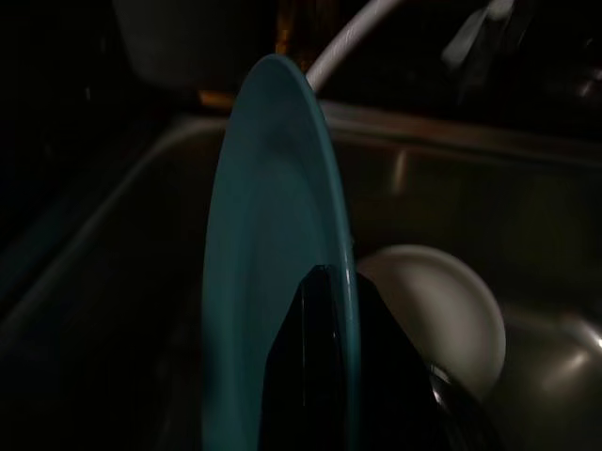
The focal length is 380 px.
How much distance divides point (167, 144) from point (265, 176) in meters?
0.18

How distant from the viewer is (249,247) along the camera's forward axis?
0.20 m

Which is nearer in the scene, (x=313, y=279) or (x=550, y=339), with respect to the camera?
(x=313, y=279)

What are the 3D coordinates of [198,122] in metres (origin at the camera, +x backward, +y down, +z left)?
(-0.344, -0.086, 0.092)

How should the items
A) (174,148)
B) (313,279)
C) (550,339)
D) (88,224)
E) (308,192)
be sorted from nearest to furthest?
(313,279)
(308,192)
(88,224)
(174,148)
(550,339)

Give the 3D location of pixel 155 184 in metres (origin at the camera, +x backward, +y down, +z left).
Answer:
(-0.306, -0.027, 0.117)

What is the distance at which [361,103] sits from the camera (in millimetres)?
355

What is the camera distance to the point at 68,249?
22.9cm

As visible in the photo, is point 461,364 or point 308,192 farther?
point 461,364

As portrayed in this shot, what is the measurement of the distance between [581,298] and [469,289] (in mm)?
156

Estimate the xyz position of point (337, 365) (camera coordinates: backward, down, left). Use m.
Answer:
(-0.069, 0.027, -0.007)

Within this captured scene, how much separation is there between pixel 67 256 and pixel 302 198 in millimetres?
171

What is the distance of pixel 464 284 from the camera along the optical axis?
37.5cm

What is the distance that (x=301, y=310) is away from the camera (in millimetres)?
80

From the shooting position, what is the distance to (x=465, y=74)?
13.88 inches

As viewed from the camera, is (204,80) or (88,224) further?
(204,80)

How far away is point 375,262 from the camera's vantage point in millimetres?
369

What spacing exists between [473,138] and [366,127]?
98 millimetres

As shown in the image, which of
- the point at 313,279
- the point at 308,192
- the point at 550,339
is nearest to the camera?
the point at 313,279

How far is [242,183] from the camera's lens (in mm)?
201

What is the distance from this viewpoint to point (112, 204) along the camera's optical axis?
26.2cm

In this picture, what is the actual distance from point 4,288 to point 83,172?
8.9 centimetres

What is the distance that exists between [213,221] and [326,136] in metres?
0.16
